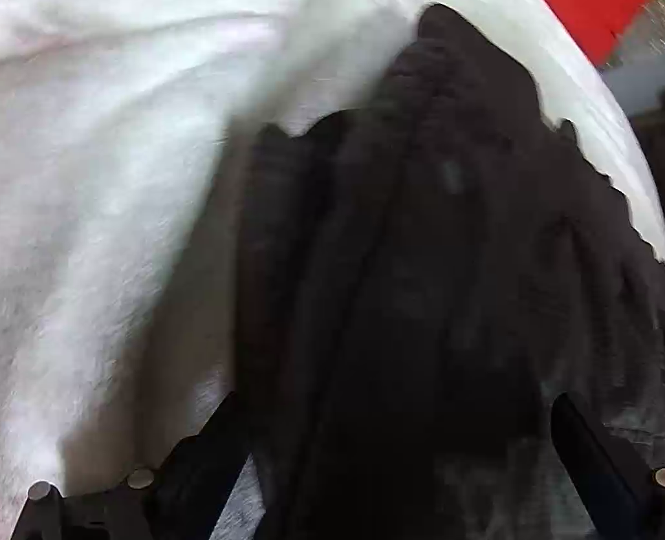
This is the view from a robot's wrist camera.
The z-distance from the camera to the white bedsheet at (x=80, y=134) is 9 centimetres.
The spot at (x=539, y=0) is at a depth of 39 centimetres.
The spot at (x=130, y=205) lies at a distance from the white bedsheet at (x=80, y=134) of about 3 centimetres.
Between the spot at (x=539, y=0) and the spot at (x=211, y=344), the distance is 56 centimetres.
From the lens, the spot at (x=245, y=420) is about 10 centimetres away.
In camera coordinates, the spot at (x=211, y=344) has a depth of 10 centimetres.
